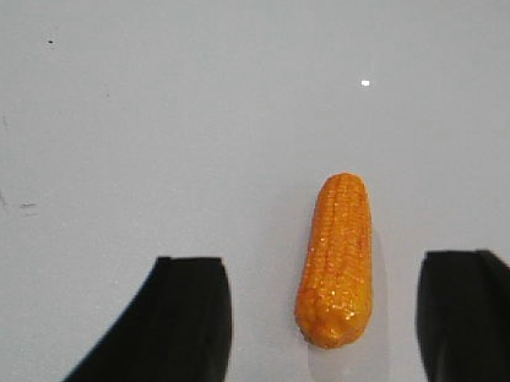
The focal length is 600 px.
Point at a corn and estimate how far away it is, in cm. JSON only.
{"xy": [335, 289], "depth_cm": 35.0}
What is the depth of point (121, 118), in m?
0.526
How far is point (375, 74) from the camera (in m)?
0.582
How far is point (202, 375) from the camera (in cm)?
8.7
